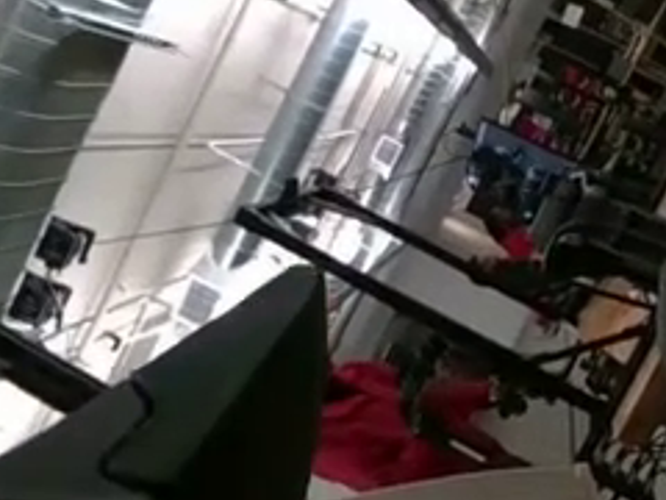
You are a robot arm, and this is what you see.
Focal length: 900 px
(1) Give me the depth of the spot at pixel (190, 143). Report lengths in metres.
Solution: 4.70
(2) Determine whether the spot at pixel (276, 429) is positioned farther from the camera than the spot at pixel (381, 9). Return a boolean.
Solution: False
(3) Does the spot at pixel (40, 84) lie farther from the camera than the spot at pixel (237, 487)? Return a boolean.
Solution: True
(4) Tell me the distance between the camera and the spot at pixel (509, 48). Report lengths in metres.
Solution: 5.57
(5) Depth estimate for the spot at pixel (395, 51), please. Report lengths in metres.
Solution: 5.55
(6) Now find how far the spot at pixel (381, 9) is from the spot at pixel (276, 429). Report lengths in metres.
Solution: 5.56
